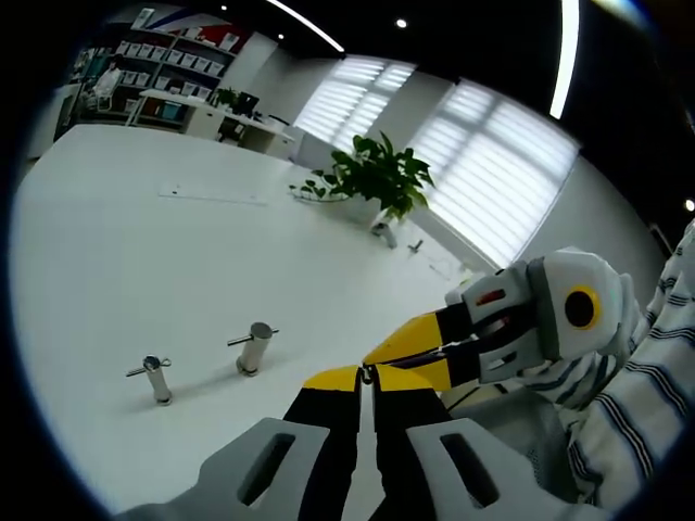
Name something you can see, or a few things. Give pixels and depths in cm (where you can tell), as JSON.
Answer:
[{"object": "small cotter pin", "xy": [368, 375]}, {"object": "potted plant", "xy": [375, 179], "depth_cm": 79.5}]

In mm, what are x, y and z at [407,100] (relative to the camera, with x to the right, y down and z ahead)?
(590, -2185, 2425)

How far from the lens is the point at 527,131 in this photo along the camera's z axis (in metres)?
1.753

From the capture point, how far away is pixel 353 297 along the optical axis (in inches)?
17.08

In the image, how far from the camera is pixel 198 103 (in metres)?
1.661

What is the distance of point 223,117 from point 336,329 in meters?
2.858

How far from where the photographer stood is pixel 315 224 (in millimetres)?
629

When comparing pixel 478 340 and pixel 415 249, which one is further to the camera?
pixel 415 249

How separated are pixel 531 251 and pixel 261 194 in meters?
2.398

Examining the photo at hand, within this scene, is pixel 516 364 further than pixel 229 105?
No

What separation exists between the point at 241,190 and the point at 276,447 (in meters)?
0.618

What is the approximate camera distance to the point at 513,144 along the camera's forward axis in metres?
1.878

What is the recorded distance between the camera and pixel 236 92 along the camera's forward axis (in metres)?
2.065

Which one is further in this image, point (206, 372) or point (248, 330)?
point (248, 330)

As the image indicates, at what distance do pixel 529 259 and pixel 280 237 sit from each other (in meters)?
2.362

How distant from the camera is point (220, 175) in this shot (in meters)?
0.521

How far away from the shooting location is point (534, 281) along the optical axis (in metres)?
0.127

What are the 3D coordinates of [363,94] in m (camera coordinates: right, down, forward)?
(0.003, -2.651, 2.852)
